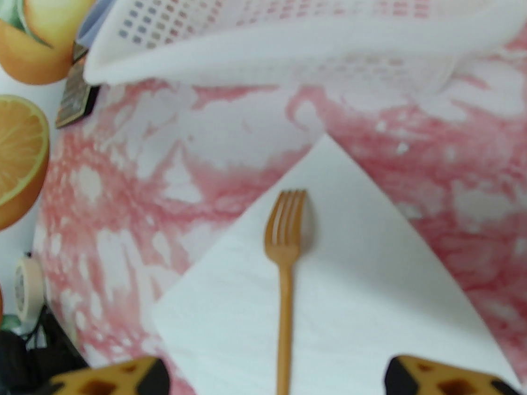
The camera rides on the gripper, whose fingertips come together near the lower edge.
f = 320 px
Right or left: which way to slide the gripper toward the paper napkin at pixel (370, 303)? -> Right.
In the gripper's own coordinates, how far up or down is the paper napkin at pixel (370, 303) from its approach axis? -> Down: 31 millimeters.
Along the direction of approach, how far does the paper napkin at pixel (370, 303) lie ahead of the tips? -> About 71 millimeters.
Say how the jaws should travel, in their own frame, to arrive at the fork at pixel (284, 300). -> Right: 2 millimeters / down: 42 millimeters / forward: 89 millimeters.
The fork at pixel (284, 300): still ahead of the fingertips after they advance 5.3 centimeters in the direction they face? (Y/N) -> Y.
